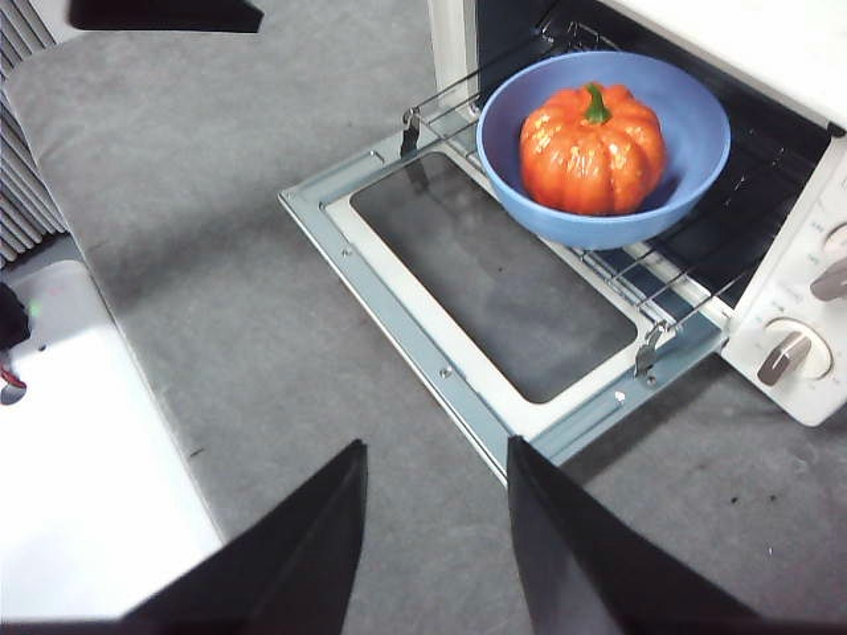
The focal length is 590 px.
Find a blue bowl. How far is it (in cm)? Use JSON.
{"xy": [692, 118], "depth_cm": 34.8}
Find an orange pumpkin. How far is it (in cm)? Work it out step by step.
Position in the image: (592, 144)
Edge pixels: (520, 149), (665, 149)
Apparent size = 665 - 520 = 145 px
Real size ≈ 7.8 cm
Distance from the camera = focal length · real size / apparent size = 590 · 7.8 / 145 = 31.7 cm
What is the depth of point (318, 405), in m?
0.41
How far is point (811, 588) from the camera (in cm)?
31.9
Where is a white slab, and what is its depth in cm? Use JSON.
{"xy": [103, 519], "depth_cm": 37.5}
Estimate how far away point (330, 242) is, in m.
0.44
